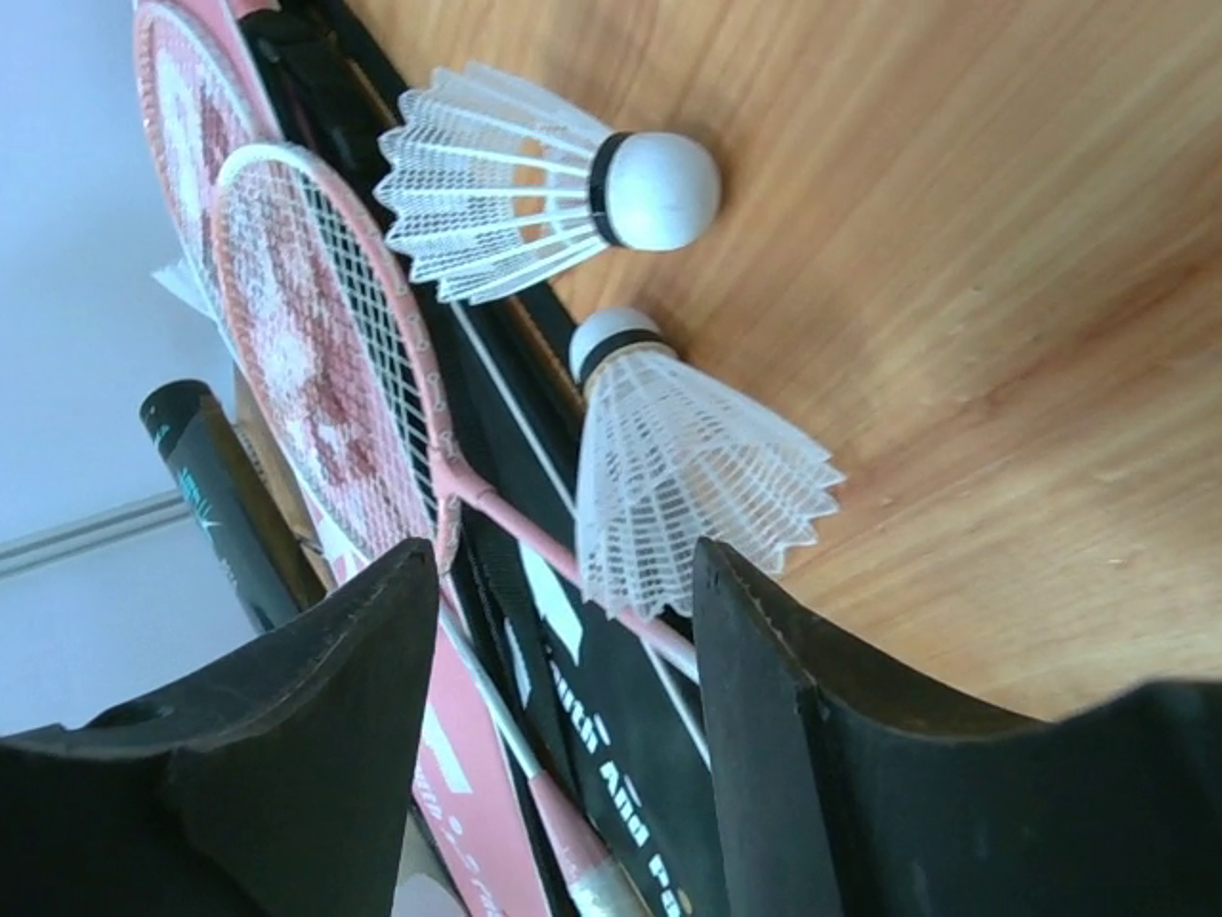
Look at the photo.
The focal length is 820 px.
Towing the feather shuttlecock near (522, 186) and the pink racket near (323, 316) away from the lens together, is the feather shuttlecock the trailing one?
Yes.
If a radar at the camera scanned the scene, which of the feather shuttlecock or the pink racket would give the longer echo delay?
The pink racket.
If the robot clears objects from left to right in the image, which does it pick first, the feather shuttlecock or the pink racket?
The pink racket.
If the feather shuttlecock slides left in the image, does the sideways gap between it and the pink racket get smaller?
Yes.
